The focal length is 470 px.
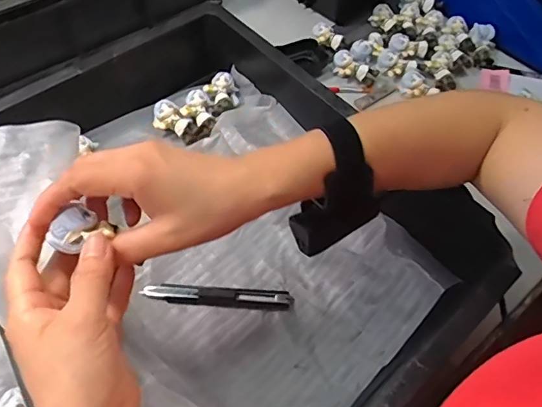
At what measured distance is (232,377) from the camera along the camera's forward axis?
0.41m

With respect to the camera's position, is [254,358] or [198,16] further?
[198,16]

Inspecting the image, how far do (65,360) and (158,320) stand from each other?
0.646 ft

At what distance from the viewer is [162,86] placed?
0.63 m

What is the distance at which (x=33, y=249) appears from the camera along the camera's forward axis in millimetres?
299

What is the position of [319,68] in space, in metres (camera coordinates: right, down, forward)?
(0.066, -0.181, 0.623)

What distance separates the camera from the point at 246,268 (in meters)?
0.48

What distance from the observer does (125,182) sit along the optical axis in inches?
11.32

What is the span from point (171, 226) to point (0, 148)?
0.703ft

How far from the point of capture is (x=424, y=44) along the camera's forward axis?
2.008ft

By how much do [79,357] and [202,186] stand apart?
11.6cm

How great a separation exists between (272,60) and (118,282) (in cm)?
30.8

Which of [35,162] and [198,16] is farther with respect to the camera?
[198,16]

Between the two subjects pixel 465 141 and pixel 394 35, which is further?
pixel 394 35

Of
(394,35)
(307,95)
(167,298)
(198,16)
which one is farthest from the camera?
(394,35)

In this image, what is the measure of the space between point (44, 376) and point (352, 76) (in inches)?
19.60

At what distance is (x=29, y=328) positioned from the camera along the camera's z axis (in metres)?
0.26

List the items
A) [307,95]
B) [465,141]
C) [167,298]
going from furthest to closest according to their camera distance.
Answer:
[307,95]
[167,298]
[465,141]

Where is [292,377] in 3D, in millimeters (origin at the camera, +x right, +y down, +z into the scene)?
(19, 151, 422)

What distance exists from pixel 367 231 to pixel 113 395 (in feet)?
0.91

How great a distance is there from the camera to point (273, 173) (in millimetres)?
319

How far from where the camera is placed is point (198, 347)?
0.43 metres

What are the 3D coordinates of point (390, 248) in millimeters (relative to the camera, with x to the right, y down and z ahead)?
(112, 42, 443)
